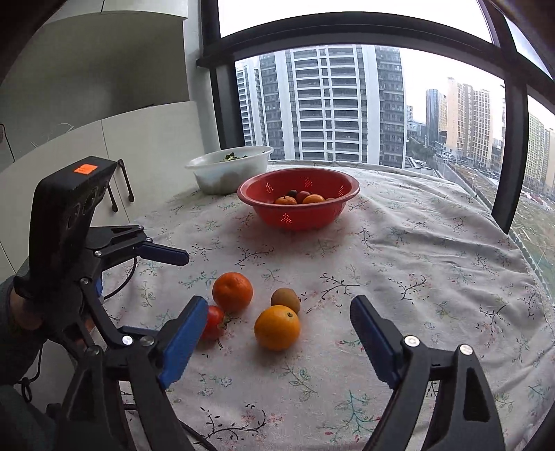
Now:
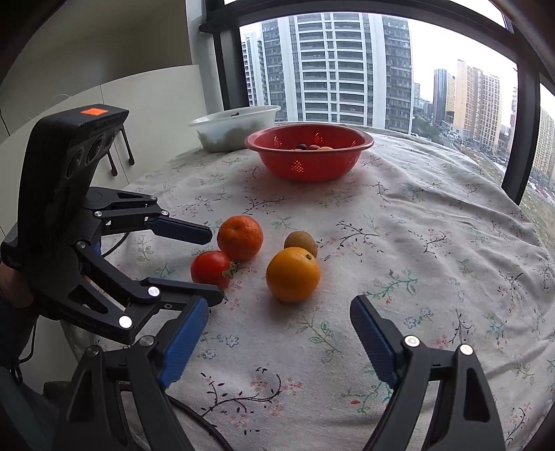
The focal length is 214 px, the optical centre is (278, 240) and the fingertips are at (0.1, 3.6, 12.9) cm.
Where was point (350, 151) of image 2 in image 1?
[336, 202]
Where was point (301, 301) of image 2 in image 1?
[284, 350]
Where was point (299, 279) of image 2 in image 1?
[282, 333]
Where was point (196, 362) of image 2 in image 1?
[196, 398]
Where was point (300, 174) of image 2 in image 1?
[289, 225]
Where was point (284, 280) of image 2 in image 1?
[270, 332]
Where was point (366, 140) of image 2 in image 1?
[353, 187]
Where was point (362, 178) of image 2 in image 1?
[348, 225]
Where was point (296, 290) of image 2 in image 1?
[279, 341]
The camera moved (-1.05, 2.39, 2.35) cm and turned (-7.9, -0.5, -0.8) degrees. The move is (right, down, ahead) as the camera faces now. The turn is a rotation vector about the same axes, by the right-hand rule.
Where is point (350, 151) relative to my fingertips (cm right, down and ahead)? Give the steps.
Match in image 1: (336, 202)
Lens distortion: too large to triangulate
Depth by eye ≈ 22.5 cm
Right of the camera ≈ 8.5 cm
Down from the camera ≈ -10.5 cm
From the fingertips = (right, down, depth) - fingertips = (8.5, -10.5, 22.5) - (0.1, 3.6, 12.9) = (8.4, -14.1, 9.6) cm
Between the fingers? no
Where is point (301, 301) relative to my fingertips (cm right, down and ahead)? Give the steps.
Match in image 1: (284, 350)
Lens distortion: small
Without the rotation = (284, 350) rotated by (7.9, 0.5, 0.8) degrees = (284, 315)
Shift in x = 284 - 301 = -17 px
Pixels from centre = 284 - 278 = 6 px
Depth = (focal length × move right - pixels from centre × move ahead) / shift = (214 × (-1.05) - 6 × 2.35) / (-17) = (-224.7 - 14.1) / (-17) = -238.8 / (-17) = 14.0 cm
Right of the camera = (x - centre x) × depth / focal length = (301 - 278) × 14.0 / 214 = 1.5 cm
Down from the camera = (y - centre y) × depth / focal length = (301 - 240) × 14.0 / 214 = 4.0 cm
From the fingertips = (right, down, depth) - fingertips = (1.5, 4.0, 14.0) - (0.1, 3.6, 12.9) = (1.4, 0.4, 1.1) cm
Between the fingers? maybe
